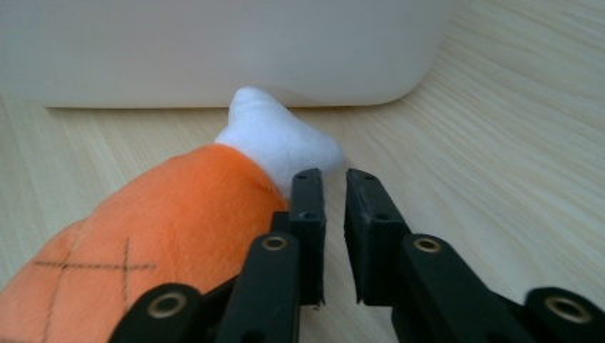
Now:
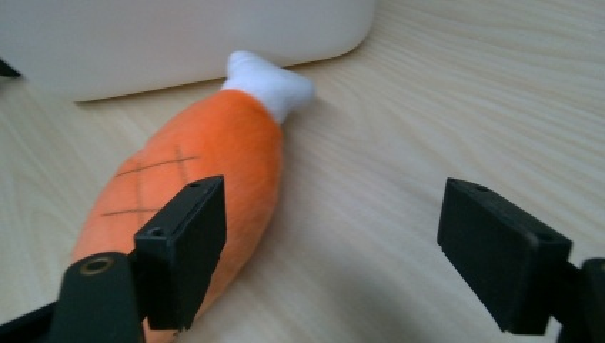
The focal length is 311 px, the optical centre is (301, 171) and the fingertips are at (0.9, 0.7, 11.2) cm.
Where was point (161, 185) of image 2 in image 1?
[86, 310]
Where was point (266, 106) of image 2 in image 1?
[272, 179]
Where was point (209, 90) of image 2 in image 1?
[208, 121]
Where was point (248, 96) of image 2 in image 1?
[250, 162]
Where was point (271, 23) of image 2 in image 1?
[298, 58]
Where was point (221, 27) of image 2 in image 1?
[231, 54]
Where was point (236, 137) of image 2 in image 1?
[218, 236]
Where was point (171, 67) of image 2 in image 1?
[163, 89]
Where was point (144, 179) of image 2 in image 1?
[65, 289]
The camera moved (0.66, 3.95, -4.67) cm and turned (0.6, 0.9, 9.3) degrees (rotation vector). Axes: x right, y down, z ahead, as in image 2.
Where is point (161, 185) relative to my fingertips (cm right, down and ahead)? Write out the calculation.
Same point in image 1: (86, 310)
Lens distortion: small
Corrected for the turn = (86, 310) rotated by (-0.6, -0.9, -9.3) degrees = (104, 349)
Disparity in y = 349 - 185 = 164 px
Pixels from centre = 349 - 171 = 178 px
Depth = (focal length · move down - pixels from centre · move ahead) / disparity = (311 · 3.95 - 178 · (-4.67)) / 164 = (1228.45 - (-831.26)) / 164 = 2059.71 / 164 = 12.6 cm
Right of the camera = (x - centre x) · depth / focal length = (161 - 301) · 12.6 / 311 = -5.7 cm
Down from the camera = (y - centre y) · depth / focal length = (185 - 171) · 12.6 / 311 = 0.6 cm
Offset = (right, down, depth) - fingertips = (-5.7, 0.6, 12.6) - (0.9, 0.7, 11.2) = (-6.6, -0.1, 1.4) cm
Between the fingers? no
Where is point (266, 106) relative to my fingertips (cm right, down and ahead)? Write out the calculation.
Same point in image 1: (272, 179)
Lens distortion: small
Corrected for the turn = (272, 179) rotated by (-0.6, -0.9, -9.3) degrees = (269, 187)
Disparity in y = 187 - 106 = 81 px
Pixels from centre = 187 - 171 = 16 px
Depth = (focal length · move down - pixels from centre · move ahead) / disparity = (311 · 3.95 - 16 · (-4.67)) / 81 = (1228.45 - (-74.72)) / 81 = 1303.17 / 81 = 16.1 cm
Right of the camera = (x - centre x) · depth / focal length = (266 - 301) · 16.1 / 311 = -1.8 cm
Down from the camera = (y - centre y) · depth / focal length = (106 - 171) · 16.1 / 311 = -3.4 cm
Offset = (right, down, depth) - fingertips = (-1.8, -3.4, 16.1) - (0.9, 0.7, 11.2) = (-2.7, -4.1, 4.9) cm
Between the fingers? no
